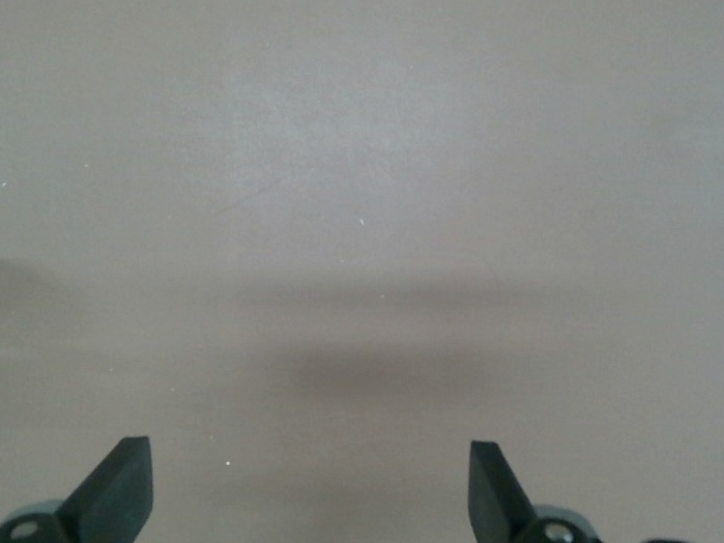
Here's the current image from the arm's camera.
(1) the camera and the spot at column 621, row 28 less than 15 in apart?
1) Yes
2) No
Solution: 2) No
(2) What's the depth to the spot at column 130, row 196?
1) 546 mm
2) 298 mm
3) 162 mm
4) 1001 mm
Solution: 1) 546 mm
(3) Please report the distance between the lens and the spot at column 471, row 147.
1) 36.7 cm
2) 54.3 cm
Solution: 2) 54.3 cm
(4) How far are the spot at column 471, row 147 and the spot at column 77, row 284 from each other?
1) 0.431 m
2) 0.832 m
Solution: 1) 0.431 m
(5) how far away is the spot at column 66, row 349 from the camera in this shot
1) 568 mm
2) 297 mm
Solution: 1) 568 mm
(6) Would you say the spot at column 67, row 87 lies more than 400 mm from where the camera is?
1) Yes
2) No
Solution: 1) Yes
